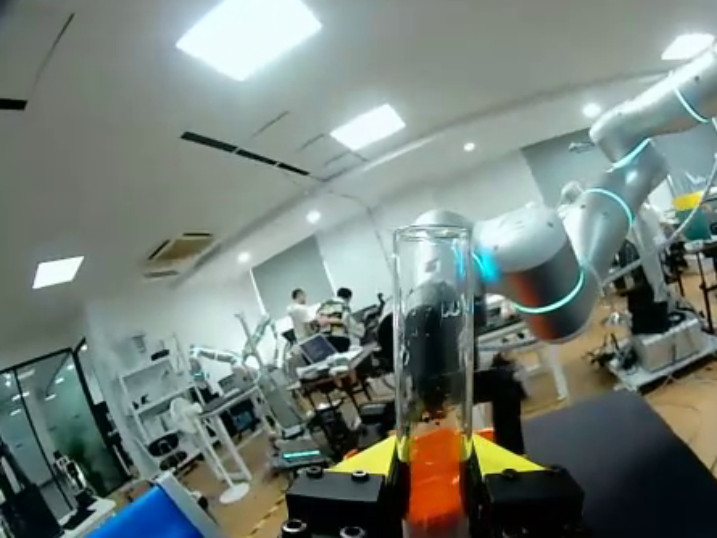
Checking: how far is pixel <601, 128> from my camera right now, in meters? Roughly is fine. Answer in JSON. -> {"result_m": 0.43}
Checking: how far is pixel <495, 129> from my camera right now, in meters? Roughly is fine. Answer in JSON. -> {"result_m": 3.77}
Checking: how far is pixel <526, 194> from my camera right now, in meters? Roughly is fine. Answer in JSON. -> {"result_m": 4.72}
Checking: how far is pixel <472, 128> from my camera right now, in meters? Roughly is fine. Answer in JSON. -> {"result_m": 3.54}
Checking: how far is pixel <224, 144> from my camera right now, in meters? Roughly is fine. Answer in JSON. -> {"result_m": 2.42}
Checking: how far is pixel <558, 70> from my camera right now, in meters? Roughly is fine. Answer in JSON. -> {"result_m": 2.59}
